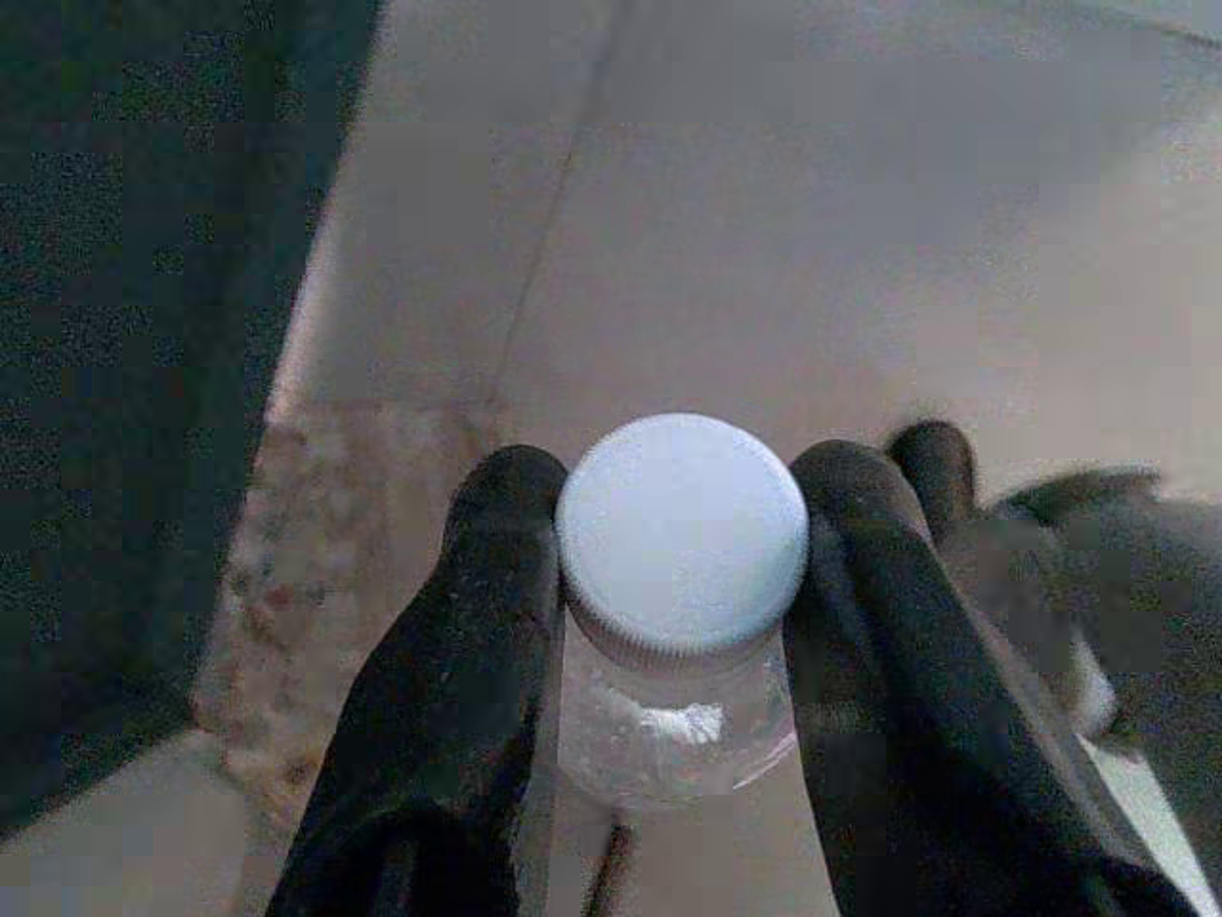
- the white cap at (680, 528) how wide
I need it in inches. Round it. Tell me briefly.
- Probably around 1 inch.
